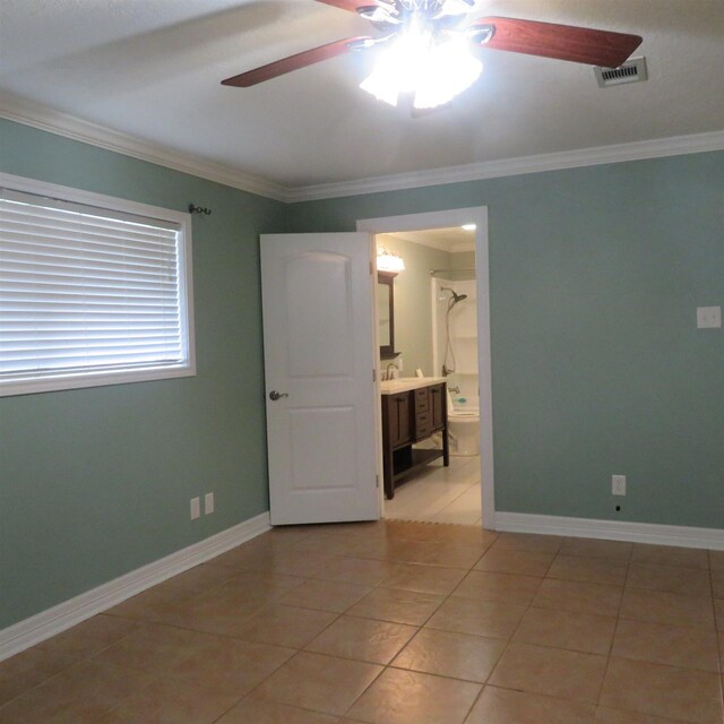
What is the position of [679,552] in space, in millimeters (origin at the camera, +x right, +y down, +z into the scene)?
(1765, 1060, 3754)

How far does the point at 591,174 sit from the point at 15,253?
3094 millimetres

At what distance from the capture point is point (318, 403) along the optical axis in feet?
14.7

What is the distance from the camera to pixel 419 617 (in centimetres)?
305

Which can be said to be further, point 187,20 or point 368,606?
point 368,606

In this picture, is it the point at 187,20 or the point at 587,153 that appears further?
the point at 587,153

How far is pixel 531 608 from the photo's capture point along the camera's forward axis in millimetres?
3102

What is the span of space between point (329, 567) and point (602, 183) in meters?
2.70

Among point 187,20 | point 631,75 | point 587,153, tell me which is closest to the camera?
point 187,20

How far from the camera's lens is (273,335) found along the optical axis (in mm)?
4449

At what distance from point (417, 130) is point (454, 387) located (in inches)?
172

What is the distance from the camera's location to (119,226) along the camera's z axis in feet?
11.1

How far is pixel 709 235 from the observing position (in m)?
3.73

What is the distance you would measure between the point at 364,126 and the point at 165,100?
3.13ft

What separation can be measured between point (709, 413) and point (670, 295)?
0.69m

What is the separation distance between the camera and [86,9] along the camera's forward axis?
6.84 feet

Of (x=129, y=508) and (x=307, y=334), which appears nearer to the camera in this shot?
(x=129, y=508)

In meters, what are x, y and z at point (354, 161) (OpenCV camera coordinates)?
(-0.04, -1.19, 3.99)

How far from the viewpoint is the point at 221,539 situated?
4055mm

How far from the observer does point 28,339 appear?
2881mm

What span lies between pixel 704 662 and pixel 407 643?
1136 millimetres

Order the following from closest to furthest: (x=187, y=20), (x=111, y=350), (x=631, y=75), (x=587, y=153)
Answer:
(x=187, y=20)
(x=631, y=75)
(x=111, y=350)
(x=587, y=153)

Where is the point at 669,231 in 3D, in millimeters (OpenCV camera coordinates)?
(1736, -739, 3814)
